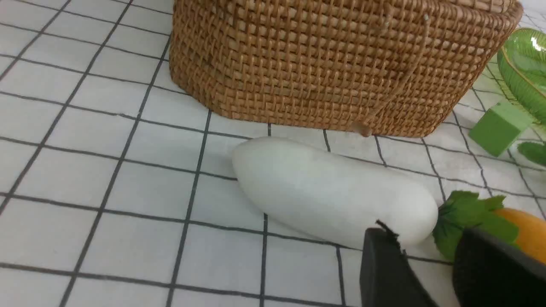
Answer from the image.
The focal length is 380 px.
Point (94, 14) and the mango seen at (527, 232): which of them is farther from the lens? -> Point (94, 14) is further away.
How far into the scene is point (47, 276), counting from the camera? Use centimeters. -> The depth is 18.8 cm.
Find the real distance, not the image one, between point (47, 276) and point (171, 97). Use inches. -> I'd say 6.1 in.
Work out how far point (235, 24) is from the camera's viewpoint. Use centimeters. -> 24.9 cm.
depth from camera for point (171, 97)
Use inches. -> Around 11.8 in.
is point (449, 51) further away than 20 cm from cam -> Yes
